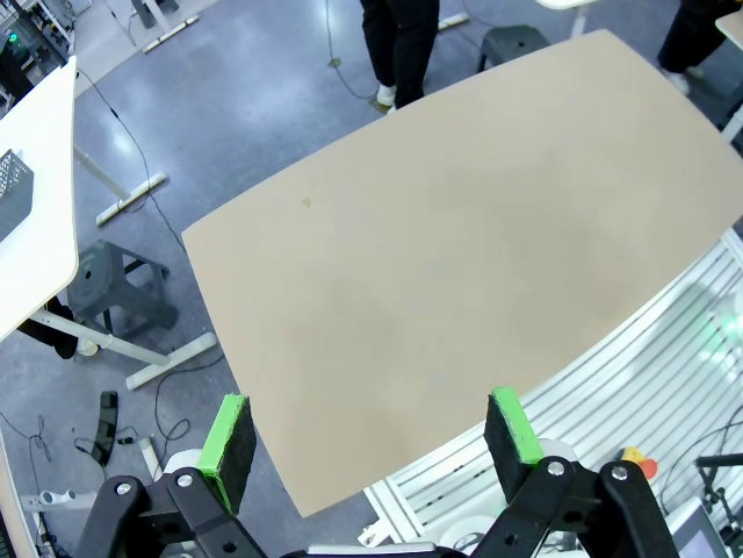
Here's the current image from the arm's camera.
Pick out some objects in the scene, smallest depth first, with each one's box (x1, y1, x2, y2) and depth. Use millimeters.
white table: [0, 57, 217, 389], 877 mm
gray plastic stool: [67, 241, 178, 338], 1391 mm
gray plastic stool: [477, 26, 549, 73], 1483 mm
white table: [73, 144, 168, 227], 1988 mm
white table: [143, 0, 200, 53], 2599 mm

